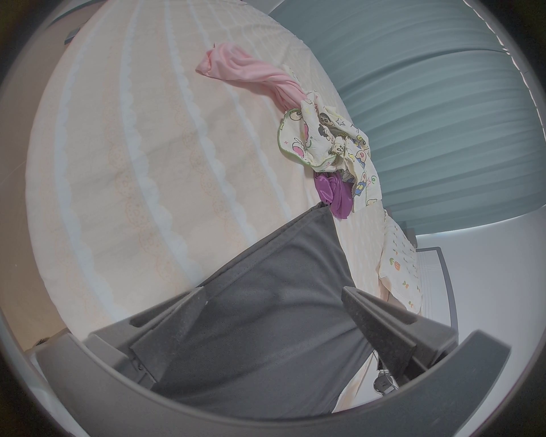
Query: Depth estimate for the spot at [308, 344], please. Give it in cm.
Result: 20.2 centimeters
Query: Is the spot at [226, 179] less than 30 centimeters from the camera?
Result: yes
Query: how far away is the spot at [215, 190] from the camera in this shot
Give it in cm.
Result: 15.6 centimeters
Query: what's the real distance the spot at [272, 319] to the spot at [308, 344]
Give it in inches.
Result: 4.3 inches
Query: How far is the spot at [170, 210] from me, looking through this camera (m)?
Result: 0.121 meters
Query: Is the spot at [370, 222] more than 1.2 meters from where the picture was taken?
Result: no
